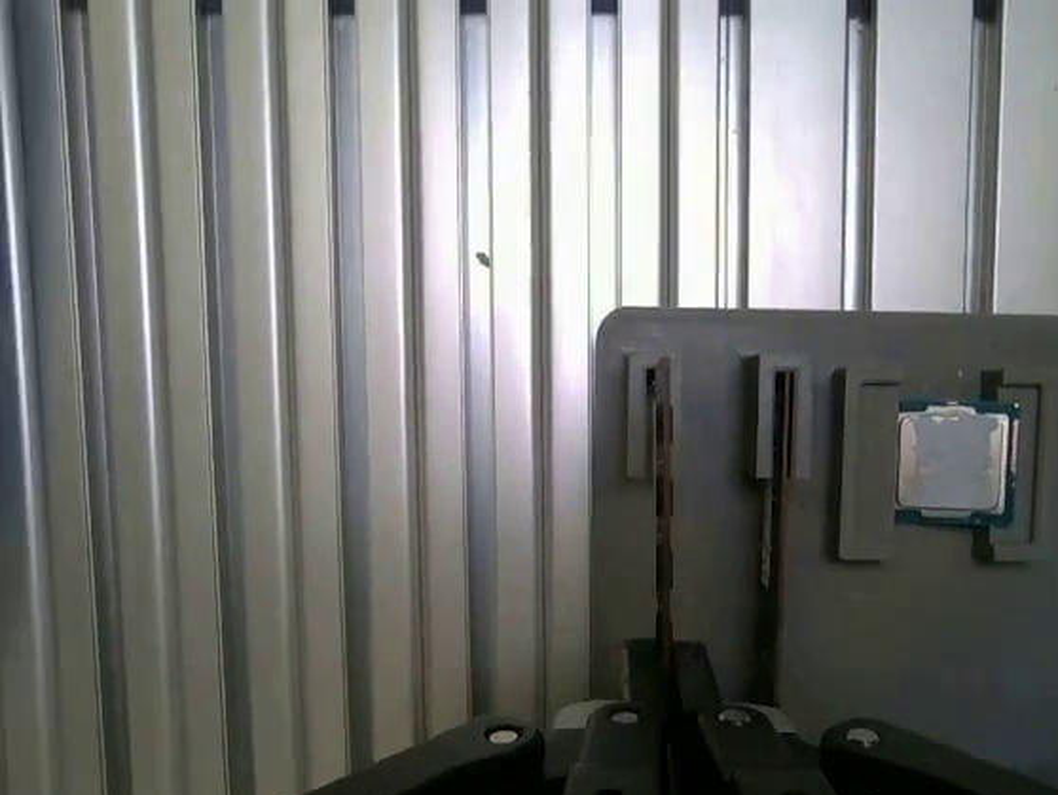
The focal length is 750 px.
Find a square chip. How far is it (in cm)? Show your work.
Position in the image: (954, 444)
Opposite edges: (954, 524), (958, 402)
Size in pixels = sqrt((958 - 954)^2 + (524 - 402)^2) = 122 px
Real size: about 3.6 cm
Distance = focal length * real size / size in pixels = 750 * 3.6 / 122 = 22.1 cm
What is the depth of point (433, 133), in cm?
22.7
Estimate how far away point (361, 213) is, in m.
0.229
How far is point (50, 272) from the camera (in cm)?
22.8
